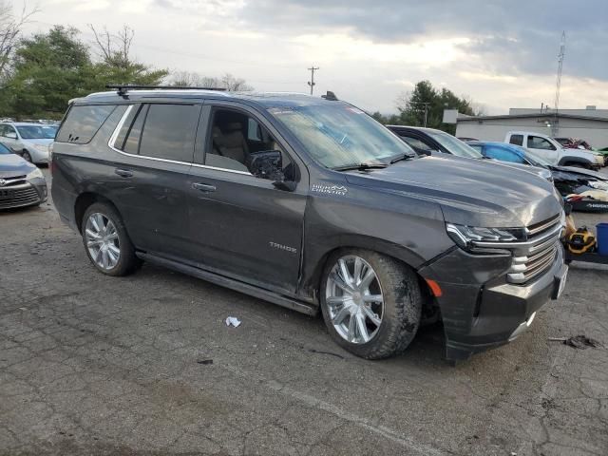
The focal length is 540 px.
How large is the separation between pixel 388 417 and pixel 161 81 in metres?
38.9

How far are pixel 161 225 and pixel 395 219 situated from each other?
2.47 metres

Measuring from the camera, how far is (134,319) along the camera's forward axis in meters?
4.63

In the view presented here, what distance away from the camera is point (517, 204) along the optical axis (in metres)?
3.53

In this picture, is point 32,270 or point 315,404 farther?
point 32,270

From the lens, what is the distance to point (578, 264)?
6.72m

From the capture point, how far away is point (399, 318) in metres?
3.59

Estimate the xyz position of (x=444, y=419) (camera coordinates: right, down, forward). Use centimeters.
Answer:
(83, 113, 317)

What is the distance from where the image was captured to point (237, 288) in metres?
4.54

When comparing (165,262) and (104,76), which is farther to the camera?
(104,76)

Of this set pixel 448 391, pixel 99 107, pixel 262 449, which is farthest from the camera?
pixel 99 107

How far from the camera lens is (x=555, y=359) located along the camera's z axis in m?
3.96

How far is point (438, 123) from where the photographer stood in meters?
70.5

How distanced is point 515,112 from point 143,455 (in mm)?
81546

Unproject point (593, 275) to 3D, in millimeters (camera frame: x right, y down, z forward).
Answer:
(3411, 554, 6316)

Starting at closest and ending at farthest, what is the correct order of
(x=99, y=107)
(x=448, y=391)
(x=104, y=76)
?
(x=448, y=391) < (x=99, y=107) < (x=104, y=76)

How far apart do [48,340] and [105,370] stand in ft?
2.61

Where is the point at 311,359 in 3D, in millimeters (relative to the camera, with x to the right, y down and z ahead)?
(52, 961, 3912)

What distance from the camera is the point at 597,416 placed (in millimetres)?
3215

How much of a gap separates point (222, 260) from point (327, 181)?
1.29 m

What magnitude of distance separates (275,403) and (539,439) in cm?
153

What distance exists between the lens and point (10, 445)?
9.45ft
